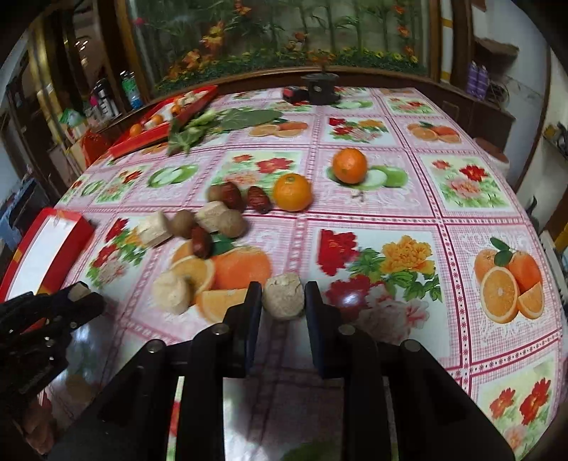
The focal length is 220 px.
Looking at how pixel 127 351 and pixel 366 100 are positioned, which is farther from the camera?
pixel 366 100

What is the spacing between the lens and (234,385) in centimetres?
10.2

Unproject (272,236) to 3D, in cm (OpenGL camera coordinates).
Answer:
(-0.7, -0.2, -17.1)

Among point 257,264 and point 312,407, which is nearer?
point 312,407

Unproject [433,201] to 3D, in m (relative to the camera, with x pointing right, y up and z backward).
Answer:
(0.141, 0.030, -0.166)

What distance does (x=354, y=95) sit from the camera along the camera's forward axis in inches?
15.39

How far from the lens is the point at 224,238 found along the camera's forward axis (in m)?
0.176

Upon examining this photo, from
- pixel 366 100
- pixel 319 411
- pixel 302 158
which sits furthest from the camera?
pixel 366 100

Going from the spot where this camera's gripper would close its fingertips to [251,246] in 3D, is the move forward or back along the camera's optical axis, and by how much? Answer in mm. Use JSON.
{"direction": "forward", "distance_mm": 38}

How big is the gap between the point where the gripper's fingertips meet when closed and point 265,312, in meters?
0.017

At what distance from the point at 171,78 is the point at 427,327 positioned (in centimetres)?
159.7

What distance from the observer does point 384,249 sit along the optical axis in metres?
0.148

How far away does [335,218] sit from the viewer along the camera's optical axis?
6.85 inches

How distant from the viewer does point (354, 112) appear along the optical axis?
1.064ft

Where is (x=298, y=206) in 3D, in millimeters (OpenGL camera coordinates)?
(14, 22, -173)

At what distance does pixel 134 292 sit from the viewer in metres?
0.149

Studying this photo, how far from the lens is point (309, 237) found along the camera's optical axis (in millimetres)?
166

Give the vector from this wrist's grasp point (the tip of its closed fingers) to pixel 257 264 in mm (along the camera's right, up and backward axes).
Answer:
(-18, 15, -27)

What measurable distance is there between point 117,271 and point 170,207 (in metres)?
0.090

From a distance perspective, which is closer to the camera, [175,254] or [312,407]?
[312,407]

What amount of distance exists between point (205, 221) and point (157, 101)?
1417 mm

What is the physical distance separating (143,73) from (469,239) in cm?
169.0

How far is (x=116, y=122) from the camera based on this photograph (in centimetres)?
102.5

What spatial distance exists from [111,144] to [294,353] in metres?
1.723

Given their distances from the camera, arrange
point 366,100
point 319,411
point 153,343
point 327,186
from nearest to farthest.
point 153,343 → point 319,411 → point 327,186 → point 366,100

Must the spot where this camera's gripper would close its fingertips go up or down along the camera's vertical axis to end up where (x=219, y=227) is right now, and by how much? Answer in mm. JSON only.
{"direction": "up", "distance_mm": 41}

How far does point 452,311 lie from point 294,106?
414 millimetres
